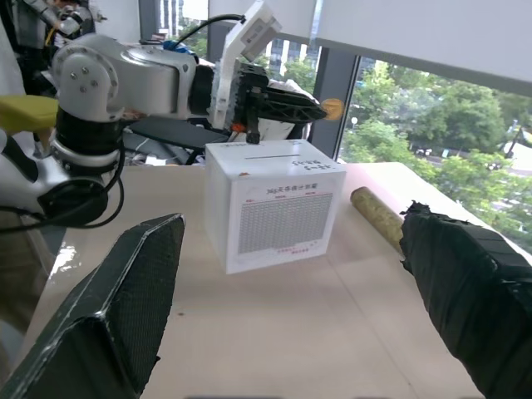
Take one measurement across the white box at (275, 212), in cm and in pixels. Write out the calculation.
True size ~ 18.1 cm
Edges: (272, 141), (278, 262)
Size in the image = sqrt((278 - 272)**2 + (262 - 141)**2) = 121 px
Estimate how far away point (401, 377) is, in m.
0.33
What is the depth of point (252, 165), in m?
0.43
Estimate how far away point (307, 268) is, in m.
0.47
